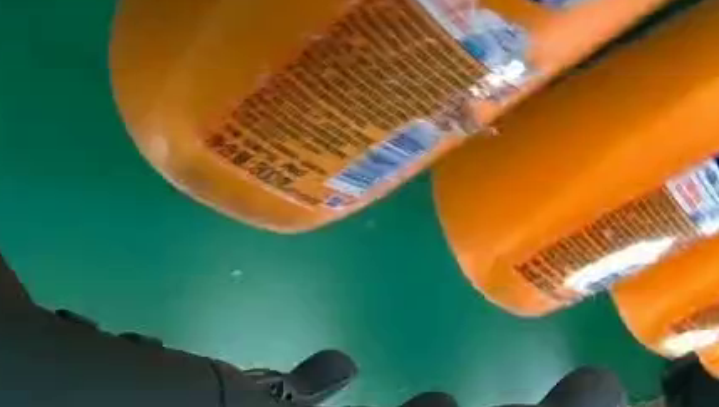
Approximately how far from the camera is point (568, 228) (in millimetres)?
245

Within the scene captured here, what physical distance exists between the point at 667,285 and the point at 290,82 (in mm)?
239

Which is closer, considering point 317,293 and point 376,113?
point 376,113

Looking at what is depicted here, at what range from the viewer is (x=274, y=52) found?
159mm

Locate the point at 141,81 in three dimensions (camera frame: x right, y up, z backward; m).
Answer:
(-0.050, 0.028, -0.177)

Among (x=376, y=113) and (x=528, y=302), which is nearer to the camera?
(x=376, y=113)

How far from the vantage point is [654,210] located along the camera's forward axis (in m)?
0.237

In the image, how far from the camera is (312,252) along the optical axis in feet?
1.161

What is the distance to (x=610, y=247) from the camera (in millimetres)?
250

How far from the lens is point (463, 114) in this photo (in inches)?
6.86

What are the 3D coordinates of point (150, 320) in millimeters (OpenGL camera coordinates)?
(-108, -62, -390)

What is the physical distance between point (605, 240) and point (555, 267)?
0.021 meters

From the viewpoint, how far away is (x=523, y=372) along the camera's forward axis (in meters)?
0.575

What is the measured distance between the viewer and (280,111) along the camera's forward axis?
0.551 ft

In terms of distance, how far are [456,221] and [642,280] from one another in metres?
0.126

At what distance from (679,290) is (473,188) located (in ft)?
0.439

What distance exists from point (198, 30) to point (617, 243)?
0.160 meters

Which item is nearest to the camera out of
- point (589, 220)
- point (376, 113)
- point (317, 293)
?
point (376, 113)

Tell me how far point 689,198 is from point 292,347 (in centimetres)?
28.4

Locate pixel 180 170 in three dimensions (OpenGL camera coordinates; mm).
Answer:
(-42, 8, -182)

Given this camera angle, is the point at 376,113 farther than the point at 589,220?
No

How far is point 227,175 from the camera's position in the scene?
7.16 inches

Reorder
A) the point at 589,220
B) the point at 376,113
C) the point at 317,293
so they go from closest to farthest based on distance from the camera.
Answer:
the point at 376,113 < the point at 589,220 < the point at 317,293
